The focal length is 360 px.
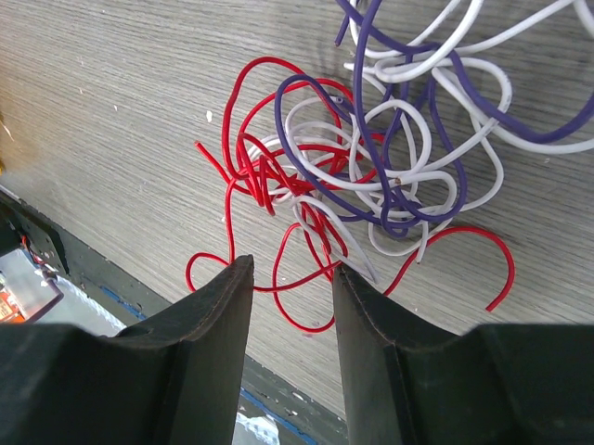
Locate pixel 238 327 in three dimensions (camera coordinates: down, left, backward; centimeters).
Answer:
(3.3, 1.9, -11.4)

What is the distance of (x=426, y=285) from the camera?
15.5 cm

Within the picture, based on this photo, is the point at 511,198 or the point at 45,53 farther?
the point at 45,53

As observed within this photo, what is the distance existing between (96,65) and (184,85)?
0.237 feet

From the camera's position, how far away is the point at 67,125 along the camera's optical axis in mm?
264

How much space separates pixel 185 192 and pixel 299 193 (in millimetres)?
114

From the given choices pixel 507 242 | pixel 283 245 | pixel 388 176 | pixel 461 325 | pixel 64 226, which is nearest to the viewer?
pixel 388 176

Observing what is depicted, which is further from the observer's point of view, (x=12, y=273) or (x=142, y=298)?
(x=12, y=273)

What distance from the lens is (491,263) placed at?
134mm

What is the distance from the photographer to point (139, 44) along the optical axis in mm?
179

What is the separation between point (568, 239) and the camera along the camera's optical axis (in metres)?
0.115

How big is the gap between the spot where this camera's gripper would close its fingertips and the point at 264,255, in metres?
0.061

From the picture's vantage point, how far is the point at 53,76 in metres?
0.240

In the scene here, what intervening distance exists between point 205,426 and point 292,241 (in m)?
0.117

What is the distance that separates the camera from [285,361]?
257mm

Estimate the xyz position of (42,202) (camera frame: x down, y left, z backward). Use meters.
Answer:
(-0.021, 0.270, -0.379)

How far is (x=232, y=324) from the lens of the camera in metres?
0.102

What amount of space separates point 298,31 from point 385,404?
12.2 cm

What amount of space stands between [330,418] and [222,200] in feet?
0.582

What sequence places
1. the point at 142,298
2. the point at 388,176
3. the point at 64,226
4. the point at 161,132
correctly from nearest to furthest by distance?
the point at 388,176, the point at 161,132, the point at 142,298, the point at 64,226

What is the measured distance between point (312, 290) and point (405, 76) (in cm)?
13.3

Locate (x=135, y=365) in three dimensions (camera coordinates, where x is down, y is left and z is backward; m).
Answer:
(0.019, 0.021, -0.048)

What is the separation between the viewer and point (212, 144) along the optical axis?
18.6 cm

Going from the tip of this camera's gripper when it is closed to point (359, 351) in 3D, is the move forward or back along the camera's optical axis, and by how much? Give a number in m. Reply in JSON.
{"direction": "back", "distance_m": 0.067}

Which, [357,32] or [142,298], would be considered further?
[142,298]

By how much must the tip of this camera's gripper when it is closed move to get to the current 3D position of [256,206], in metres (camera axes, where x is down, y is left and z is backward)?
(-0.026, 0.019, -0.042)

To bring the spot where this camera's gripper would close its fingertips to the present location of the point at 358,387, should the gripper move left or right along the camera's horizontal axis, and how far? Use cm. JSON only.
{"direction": "right", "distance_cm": 1.7}
